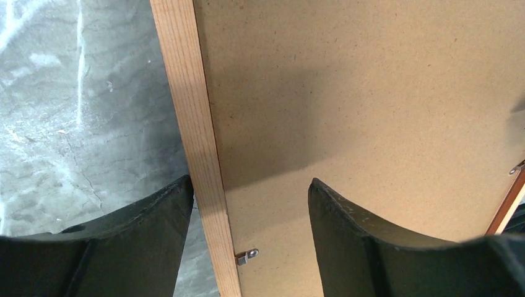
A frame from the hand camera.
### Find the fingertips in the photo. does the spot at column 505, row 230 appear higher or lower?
lower

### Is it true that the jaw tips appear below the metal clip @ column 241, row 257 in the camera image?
no

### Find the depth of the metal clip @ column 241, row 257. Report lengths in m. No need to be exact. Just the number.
0.19

